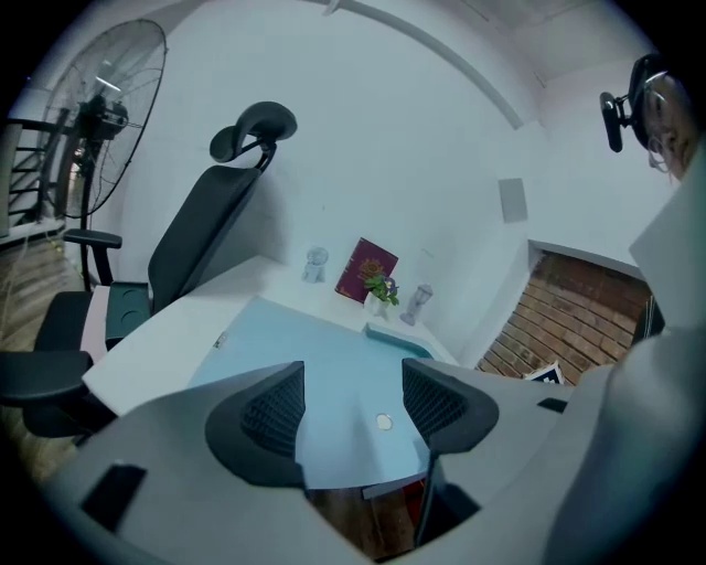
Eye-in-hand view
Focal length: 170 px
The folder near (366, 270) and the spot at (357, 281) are 52 millimetres apart.
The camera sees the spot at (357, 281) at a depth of 609 millimetres.
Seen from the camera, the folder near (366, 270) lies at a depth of 603 millimetres.
